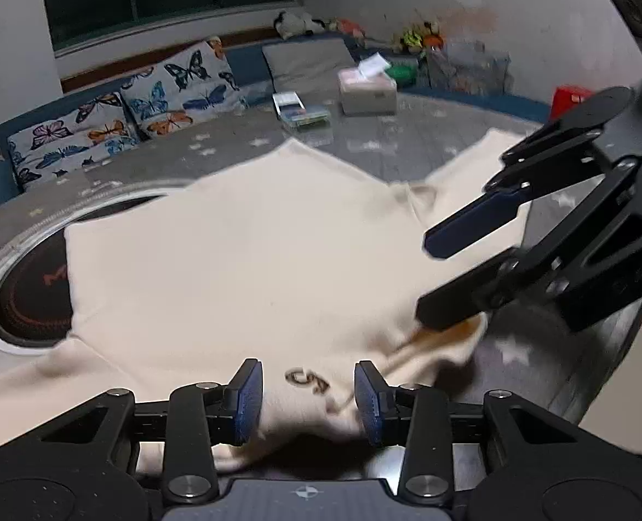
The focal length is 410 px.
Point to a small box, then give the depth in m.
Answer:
(304, 113), 0.591 m

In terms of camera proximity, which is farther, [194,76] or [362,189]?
[194,76]

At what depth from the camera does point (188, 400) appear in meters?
0.09

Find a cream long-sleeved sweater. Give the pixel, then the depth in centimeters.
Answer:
(252, 258), 29.1 centimeters

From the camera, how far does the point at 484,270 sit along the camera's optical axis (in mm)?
148

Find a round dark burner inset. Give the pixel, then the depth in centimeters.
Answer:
[33, 291], 29.9 centimeters

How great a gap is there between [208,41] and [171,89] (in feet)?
1.20

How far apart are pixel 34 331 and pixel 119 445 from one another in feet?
0.84

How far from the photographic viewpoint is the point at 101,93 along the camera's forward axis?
1.72m

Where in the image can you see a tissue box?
(368, 97)

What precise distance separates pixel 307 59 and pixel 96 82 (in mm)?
1260

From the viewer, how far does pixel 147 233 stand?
346mm

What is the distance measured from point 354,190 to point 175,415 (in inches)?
11.81

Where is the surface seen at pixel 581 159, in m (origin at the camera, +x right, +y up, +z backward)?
(0.123, 0.048, -0.160)

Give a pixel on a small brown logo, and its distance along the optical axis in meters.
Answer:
[307,380], 0.182 meters

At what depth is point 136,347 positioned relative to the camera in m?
0.22

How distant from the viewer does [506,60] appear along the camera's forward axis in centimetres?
188.4

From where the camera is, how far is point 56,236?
0.38m

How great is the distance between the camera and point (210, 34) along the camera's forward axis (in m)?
2.46

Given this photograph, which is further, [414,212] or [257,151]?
[257,151]

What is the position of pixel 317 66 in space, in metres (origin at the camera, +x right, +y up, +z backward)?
(-0.016, 1.187, -2.296)

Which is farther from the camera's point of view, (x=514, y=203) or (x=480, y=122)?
(x=480, y=122)
